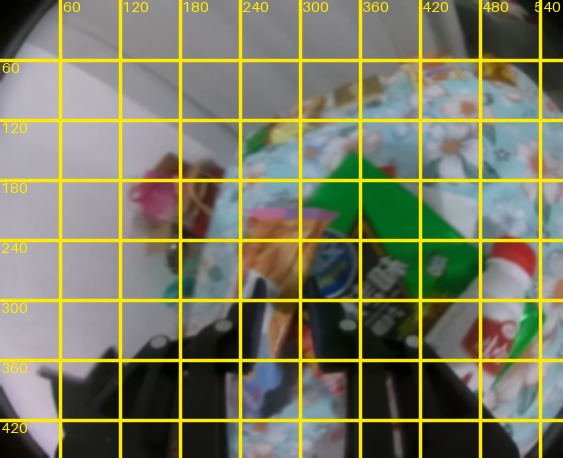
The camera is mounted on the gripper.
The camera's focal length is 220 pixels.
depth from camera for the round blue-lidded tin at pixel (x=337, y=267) 16 centimetres.
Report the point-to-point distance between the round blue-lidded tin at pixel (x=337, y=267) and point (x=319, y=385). 11 centimetres.
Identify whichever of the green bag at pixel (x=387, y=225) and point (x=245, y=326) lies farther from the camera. The green bag at pixel (x=387, y=225).
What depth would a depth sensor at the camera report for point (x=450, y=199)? 15 centimetres.
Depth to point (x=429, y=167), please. 16 centimetres.
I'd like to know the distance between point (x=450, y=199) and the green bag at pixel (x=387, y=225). 7 centimetres.
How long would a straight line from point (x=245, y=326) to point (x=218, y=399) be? 4 centimetres.
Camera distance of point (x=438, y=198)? 15 centimetres.
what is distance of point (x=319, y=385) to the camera 16 centimetres.
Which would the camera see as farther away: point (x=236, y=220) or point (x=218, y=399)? Point (x=236, y=220).
